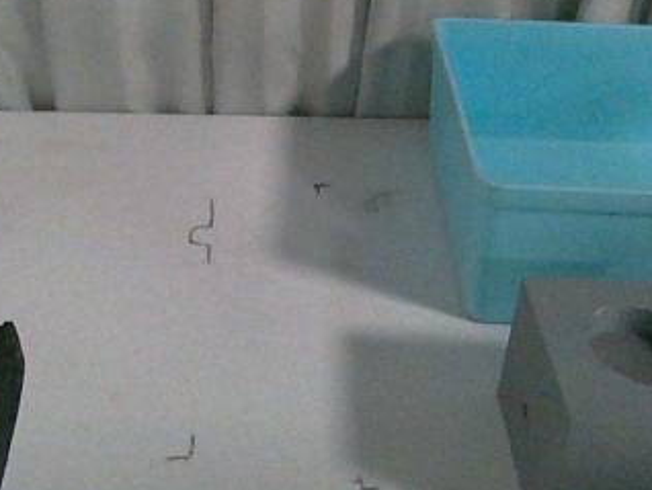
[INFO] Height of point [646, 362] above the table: 68 mm.
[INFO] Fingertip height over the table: 261 mm.
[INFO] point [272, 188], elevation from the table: 0 mm.
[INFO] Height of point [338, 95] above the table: 20 mm.
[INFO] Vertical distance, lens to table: 333 mm.
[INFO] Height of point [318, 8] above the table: 99 mm.
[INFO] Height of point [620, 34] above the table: 94 mm.
